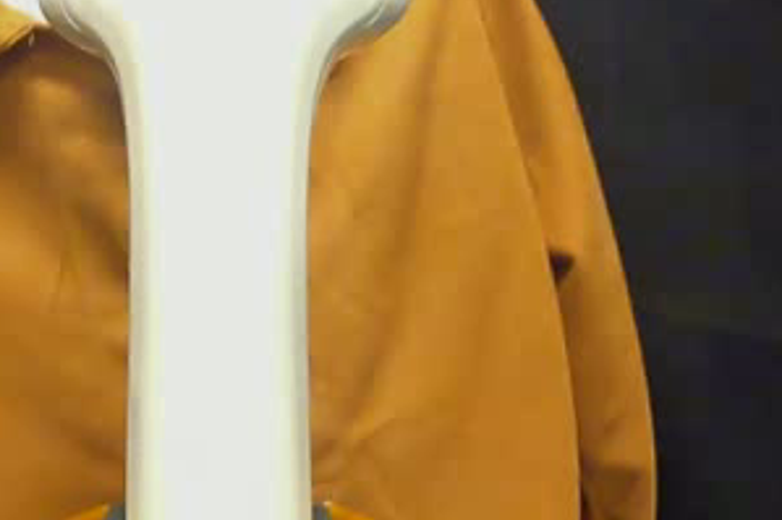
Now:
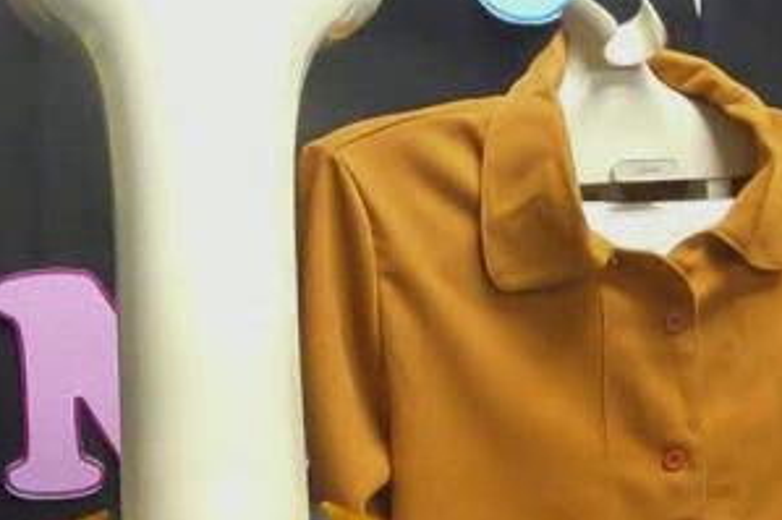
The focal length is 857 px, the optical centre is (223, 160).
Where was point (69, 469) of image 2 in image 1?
out of view
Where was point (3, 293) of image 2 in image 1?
out of view
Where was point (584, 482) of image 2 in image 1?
[50, 334]
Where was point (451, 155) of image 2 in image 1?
out of view
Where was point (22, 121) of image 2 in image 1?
out of view
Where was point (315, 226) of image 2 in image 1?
out of view
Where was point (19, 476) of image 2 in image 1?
out of view
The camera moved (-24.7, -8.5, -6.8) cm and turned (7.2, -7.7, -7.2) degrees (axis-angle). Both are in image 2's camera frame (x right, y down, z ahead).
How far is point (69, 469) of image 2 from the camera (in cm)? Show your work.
In image 1: out of view, so can't triangulate
Depth by eye ≈ 91.2 cm
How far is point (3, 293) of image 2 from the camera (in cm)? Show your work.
In image 1: out of view, so can't triangulate
Depth by eye ≈ 93.9 cm
